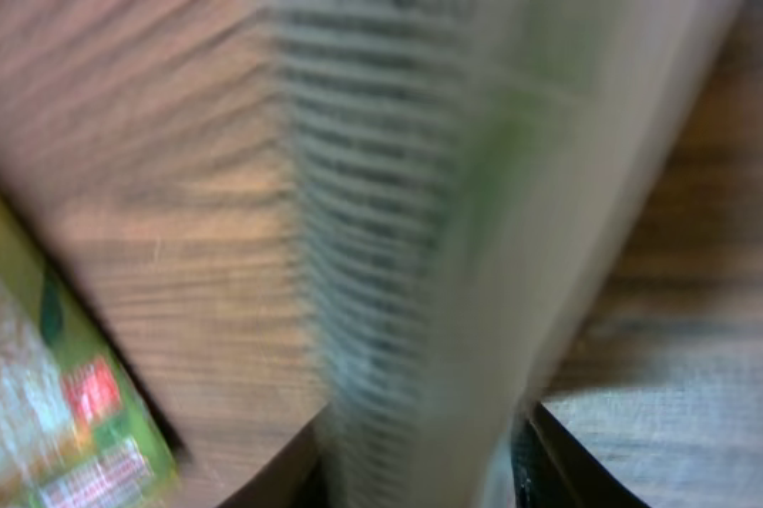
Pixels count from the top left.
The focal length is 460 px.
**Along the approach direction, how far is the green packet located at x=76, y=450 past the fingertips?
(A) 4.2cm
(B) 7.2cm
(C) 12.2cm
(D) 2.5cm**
D

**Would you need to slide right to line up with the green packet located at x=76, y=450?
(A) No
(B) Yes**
A

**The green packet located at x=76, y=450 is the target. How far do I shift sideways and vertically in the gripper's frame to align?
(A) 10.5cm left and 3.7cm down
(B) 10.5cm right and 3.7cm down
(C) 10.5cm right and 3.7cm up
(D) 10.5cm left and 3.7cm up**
A

